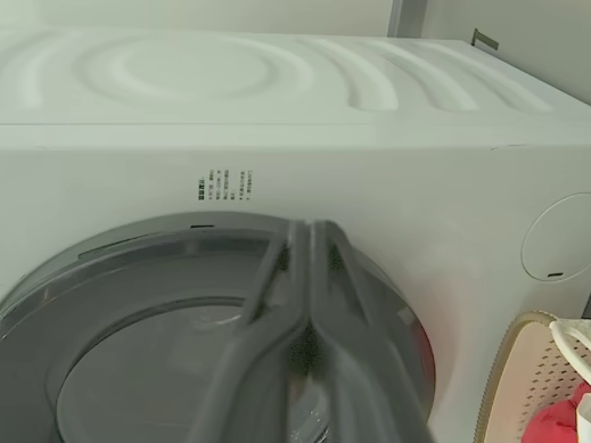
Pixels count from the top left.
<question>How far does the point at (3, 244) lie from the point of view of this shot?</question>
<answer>41.7 cm.</answer>
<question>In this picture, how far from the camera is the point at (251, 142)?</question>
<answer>42.1 cm.</answer>
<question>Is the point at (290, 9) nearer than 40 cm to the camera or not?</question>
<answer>No.</answer>
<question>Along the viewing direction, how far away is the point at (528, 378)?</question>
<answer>58.1 cm.</answer>
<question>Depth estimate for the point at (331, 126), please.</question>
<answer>44.0 cm.</answer>
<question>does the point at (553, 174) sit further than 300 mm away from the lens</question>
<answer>Yes.</answer>
